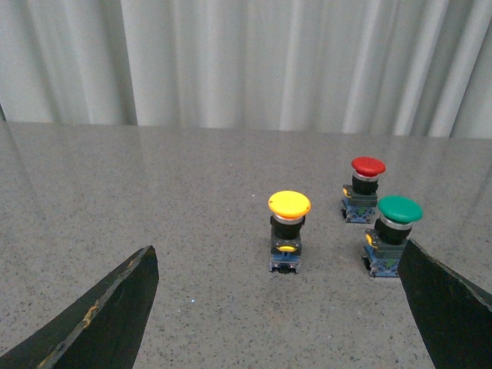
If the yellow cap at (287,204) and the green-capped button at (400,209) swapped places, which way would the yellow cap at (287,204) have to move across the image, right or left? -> right
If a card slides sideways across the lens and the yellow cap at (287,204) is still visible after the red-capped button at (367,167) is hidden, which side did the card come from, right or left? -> right
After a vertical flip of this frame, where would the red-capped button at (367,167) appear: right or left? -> right
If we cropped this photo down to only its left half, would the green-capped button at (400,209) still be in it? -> no
